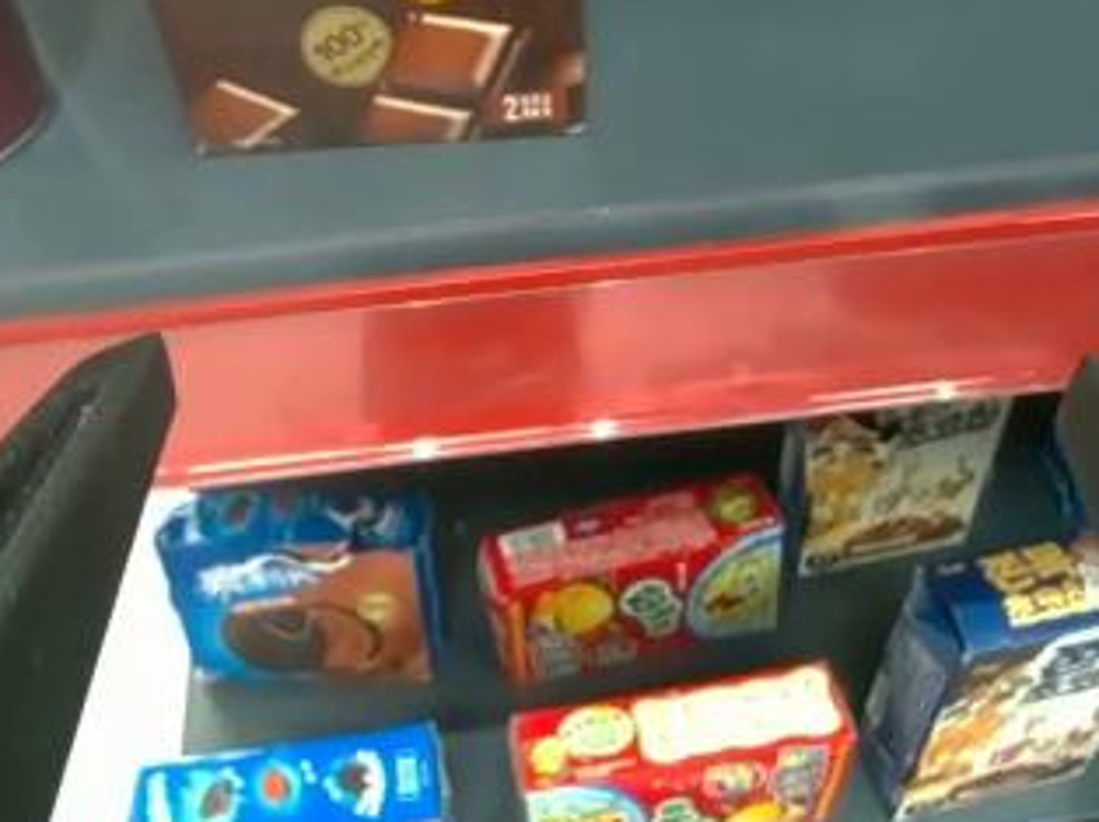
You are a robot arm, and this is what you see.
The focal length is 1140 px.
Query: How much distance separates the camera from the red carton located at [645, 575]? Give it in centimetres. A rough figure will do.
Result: The depth is 61cm.
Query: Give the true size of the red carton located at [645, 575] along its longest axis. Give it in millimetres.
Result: About 157mm, I think.
